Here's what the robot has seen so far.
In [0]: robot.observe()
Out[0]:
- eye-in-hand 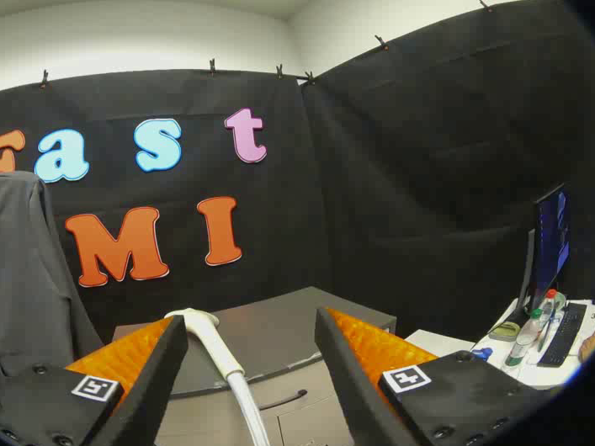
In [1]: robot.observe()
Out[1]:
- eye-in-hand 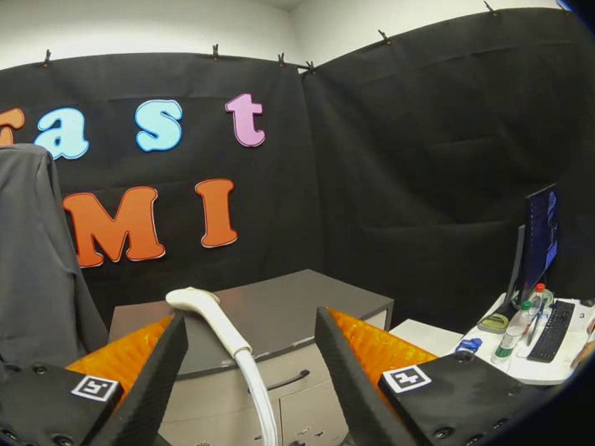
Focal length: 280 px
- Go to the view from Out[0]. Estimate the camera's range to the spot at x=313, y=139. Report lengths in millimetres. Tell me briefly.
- I'd say 1452 mm.
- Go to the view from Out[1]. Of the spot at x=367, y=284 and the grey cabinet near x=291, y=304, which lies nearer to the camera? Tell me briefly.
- The grey cabinet near x=291, y=304.
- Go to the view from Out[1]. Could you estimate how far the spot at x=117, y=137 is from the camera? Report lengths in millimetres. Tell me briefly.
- 846 mm, roughly.
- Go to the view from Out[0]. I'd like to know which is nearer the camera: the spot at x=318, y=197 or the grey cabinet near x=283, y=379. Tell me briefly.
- The closer one is the grey cabinet near x=283, y=379.
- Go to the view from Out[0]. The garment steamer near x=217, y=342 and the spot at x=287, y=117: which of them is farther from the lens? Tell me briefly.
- The spot at x=287, y=117 is further away.
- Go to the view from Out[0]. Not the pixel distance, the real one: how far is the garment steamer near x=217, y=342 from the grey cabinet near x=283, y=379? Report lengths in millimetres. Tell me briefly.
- Close to 132 mm.
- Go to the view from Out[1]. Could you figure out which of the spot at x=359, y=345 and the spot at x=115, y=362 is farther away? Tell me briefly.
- The spot at x=359, y=345 is the farther one.
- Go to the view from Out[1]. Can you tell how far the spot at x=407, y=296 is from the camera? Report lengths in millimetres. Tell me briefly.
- Its depth is about 1130 mm.
